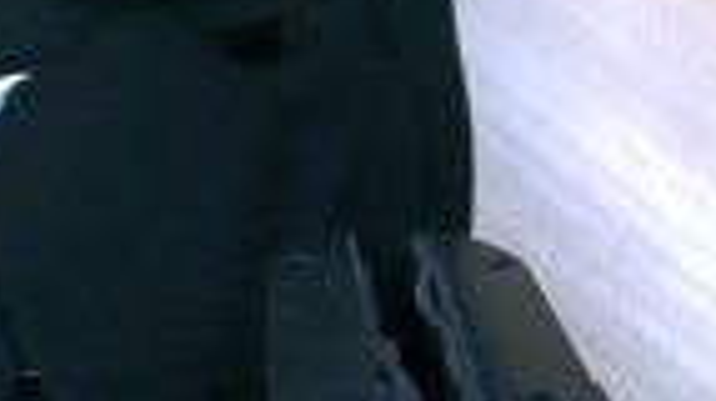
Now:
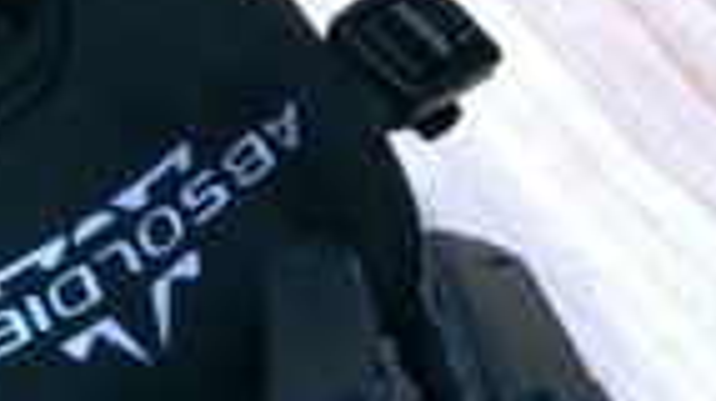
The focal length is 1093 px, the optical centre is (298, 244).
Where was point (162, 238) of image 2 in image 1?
out of view
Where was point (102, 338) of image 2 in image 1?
out of view
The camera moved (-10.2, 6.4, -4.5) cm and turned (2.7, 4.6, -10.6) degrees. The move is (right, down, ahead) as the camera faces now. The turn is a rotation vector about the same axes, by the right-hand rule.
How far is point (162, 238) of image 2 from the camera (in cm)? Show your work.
Same point in image 1: out of view, so can't triangulate
Depth ≈ 10.4 cm
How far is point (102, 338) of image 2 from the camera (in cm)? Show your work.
Same point in image 1: out of view, so can't triangulate
Depth ≈ 10.0 cm
